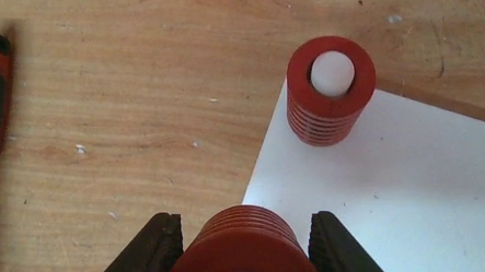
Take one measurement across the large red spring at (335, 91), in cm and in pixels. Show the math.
Actual size ≈ 2.9 cm
Edge pixels: (287, 91), (373, 91)
Size in pixels = 373 - 287 = 86 px
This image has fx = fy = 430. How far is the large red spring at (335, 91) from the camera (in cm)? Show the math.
Distance from the camera = focal length × actual size / size in pixels = 430 × 2.9 / 86 = 14.5 cm
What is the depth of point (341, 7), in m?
0.224
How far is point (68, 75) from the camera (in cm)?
22.4
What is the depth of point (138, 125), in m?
0.213
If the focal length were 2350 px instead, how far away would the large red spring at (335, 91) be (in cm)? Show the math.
Distance from the camera = focal length × actual size / size in pixels = 2350 × 2.9 / 86 = 79.2 cm
